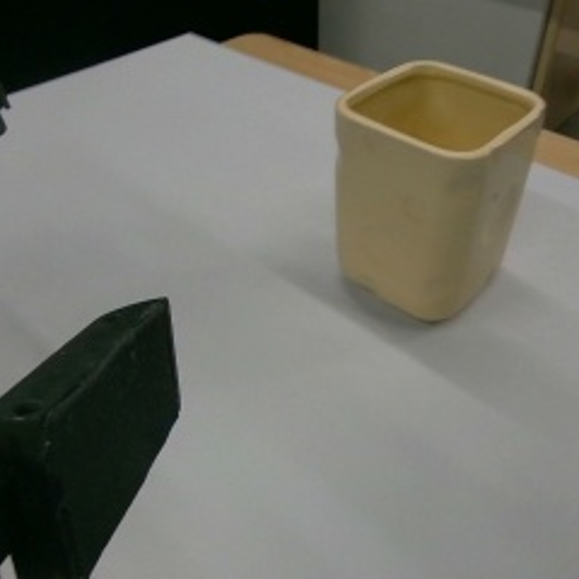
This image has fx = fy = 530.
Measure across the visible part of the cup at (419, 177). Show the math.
Actual span ~ 13.0 cm
Endpoints: (384, 299), (453, 66)
Apparent span = sqrt((453 - 384)**2 + (299 - 66)**2) = 243 px
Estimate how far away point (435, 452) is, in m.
0.239
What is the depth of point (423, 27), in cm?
155.8
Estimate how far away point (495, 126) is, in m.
0.277
